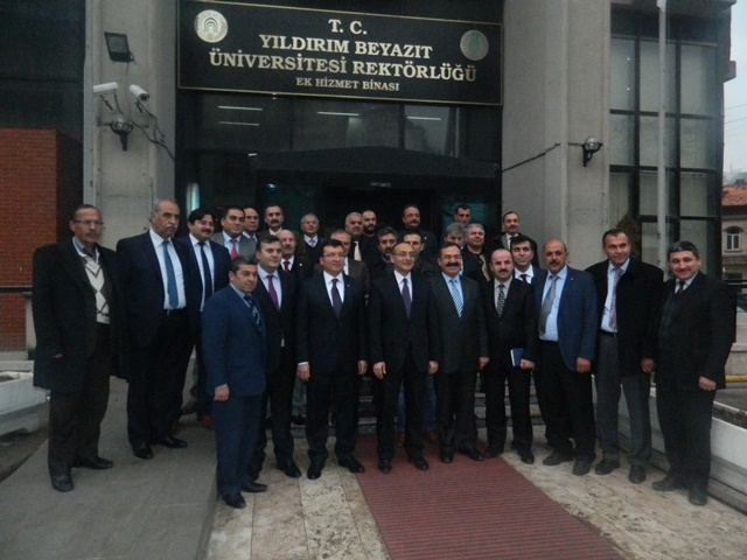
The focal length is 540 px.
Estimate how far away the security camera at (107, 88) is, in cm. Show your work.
Edges: (92, 90), (118, 85)
Actual size ≈ 29.2 cm
Apparent size = √((118 - 92)² + (90 - 85)²) = 26 px
Distance from the camera = focal length × actual size / apparent size = 540 × 29.2 / 26 = 606.5 cm
